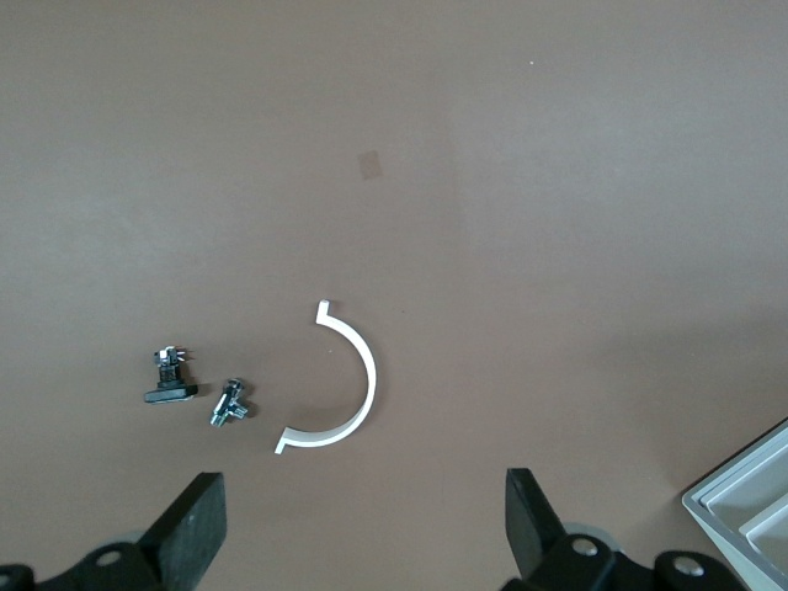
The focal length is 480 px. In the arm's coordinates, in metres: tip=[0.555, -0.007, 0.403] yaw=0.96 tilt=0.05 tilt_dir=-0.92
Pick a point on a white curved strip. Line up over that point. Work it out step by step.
White curved strip: pixel (293, 437)
Spot straight below the gripper: (394, 307)
Offset right in the image ≈ -0.126 m
Offset up in the image ≈ -0.159 m
Image right, in the arm's axes = (cos(yaw), sin(yaw)) = (cos(0.96), sin(0.96)) = (0.574, 0.819)
Image up, in the arm's axes = (-sin(yaw), cos(yaw)) = (-0.819, 0.574)
Move = offset right · image right + offset up · image up = -0.126 · (0.574, 0.819) + (-0.159) · (-0.819, 0.574) = (0.058, -0.194) m
Goal = tip + move = (0.555, -0.007) + (0.058, -0.194) = (0.613, -0.201) m
Length of the move = √(0.058² + (-0.194)²) = 0.202 m
Already lined up (within 0.02 m)? 0.202 ≥ 0.02, so no
